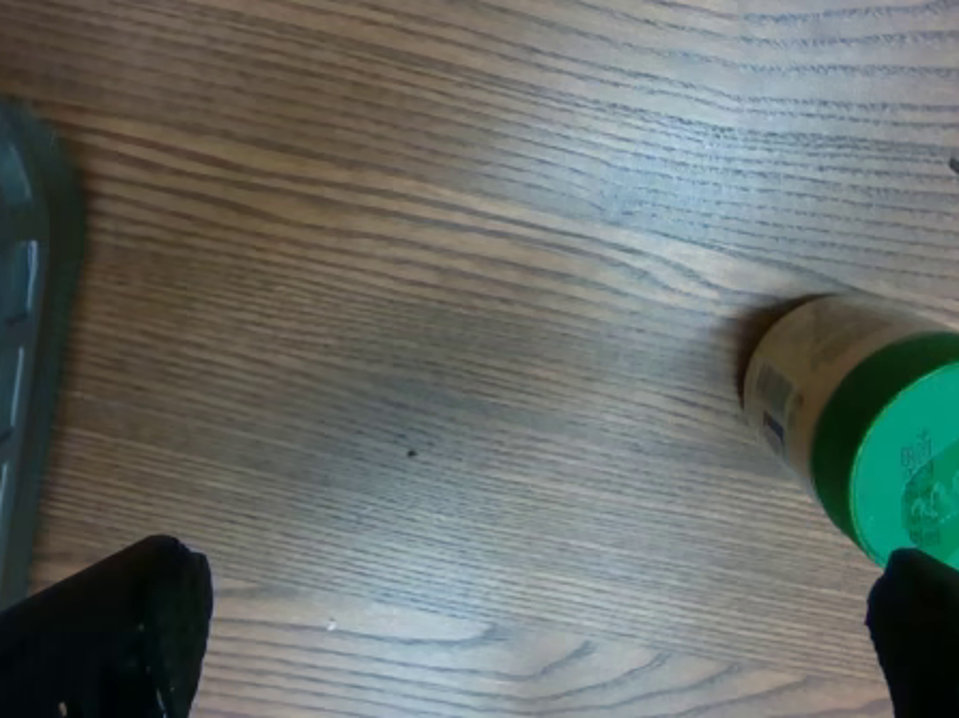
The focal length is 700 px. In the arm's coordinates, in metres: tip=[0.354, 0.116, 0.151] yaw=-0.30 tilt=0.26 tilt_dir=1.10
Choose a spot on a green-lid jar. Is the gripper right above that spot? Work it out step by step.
Green-lid jar: pixel (929, 431)
Where the gripper would land: (511, 338)
Error right in the image ≈ 0.104 m
Error up in the image ≈ -0.007 m
Image right, in the arm's axes = (cos(yaw), sin(yaw)) = (cos(-0.30), sin(-0.30)) = (0.955, -0.296)
Image up, in the arm's axes = (-sin(yaw), cos(yaw)) = (0.296, 0.955)
Move = error right · image right + error up · image up = 0.104 · (0.955, -0.296) + (-0.007) · (0.296, 0.955) = (0.097, -0.037) m
New position = tip + move = (0.354, 0.116) + (0.097, -0.037) = (0.451, 0.079) m
Distance to move = √(0.097² + (-0.037)²) = 0.104 m
Lined up (within 0.02 m)? 0.104 ≥ 0.02, so no
